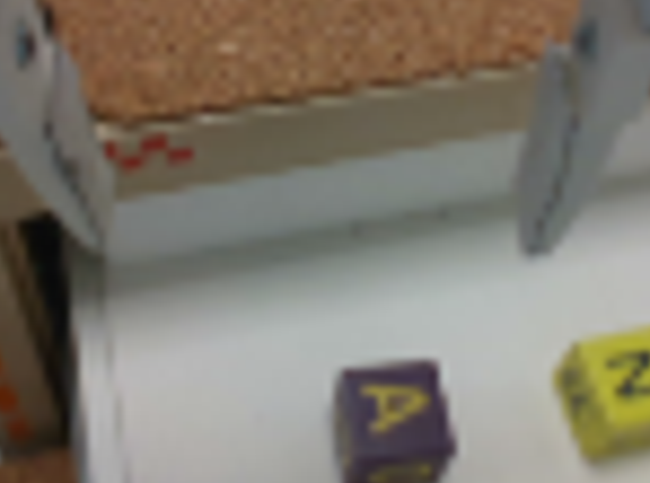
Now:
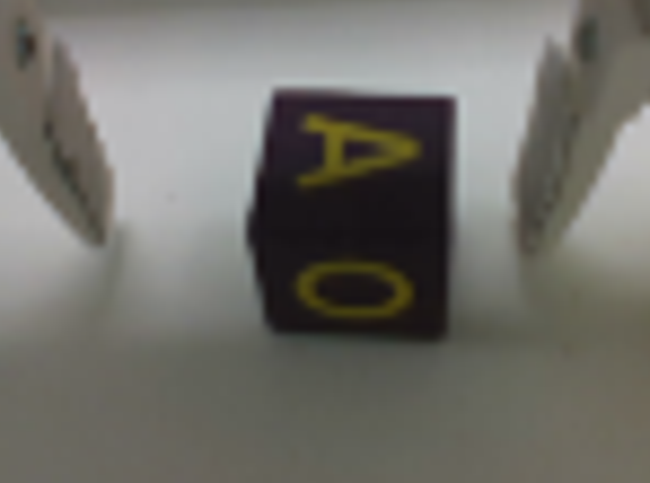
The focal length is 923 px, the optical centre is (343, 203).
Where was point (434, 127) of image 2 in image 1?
[430, 383]
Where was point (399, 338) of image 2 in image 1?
out of view
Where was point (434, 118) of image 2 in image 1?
[428, 378]
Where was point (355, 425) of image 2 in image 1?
out of view
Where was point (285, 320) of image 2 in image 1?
out of view
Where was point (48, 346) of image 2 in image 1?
out of view
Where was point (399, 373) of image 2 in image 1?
out of view
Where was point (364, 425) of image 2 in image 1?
out of view
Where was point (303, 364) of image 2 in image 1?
out of view
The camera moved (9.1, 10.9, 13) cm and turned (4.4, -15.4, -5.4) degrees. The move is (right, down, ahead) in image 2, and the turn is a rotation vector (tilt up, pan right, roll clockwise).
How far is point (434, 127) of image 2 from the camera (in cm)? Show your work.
In image 1: (430, 383)
Lens distortion: small
With the camera's turn undone = (430, 383) rotated by (-4.4, 15.4, 5.4) degrees = (674, 492)
Disparity in y = 492 − 127 = 365 px
Pixels from centre = 492 − 203 = 289 px
Depth = (focal length × move down − pixels from centre × move ahead) ÷ disparity = (923 × 10.9 − 289 × 13) ÷ 365 = (10060.7 − 3757) ÷ 365 = 6303.7 ÷ 365 = 17.3 cm
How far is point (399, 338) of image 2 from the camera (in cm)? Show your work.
In image 1: out of view, so can't triangulate
Estimated depth ≈ 18.6 cm
